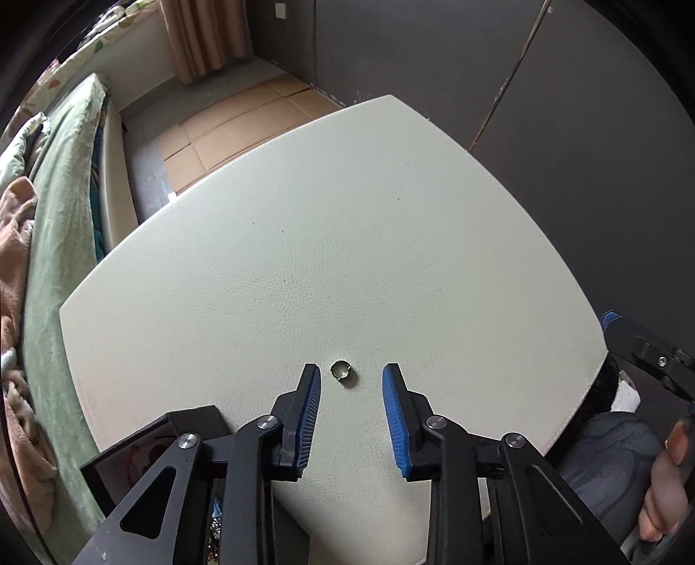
how far is it the white table located at column 330, row 244 to the black jewelry box located at column 143, row 452
Reply in plain English.
Measured in 3D, the distance from the white table located at column 330, row 244 to the black jewelry box located at column 143, row 452 is 187 millimeters.

I'd like to know how much farther point column 329, row 496 is than the black jewelry box located at column 143, row 452 from where the camera is. Reply in plain English.
The distance from the camera to point column 329, row 496 exceeds that to the black jewelry box located at column 143, row 452 by 37 millimeters.

I want to know how far the white table located at column 330, row 244 is from the camera. Reply in plain English.
From the viewpoint of this photo, the white table located at column 330, row 244 is 186 millimeters away.

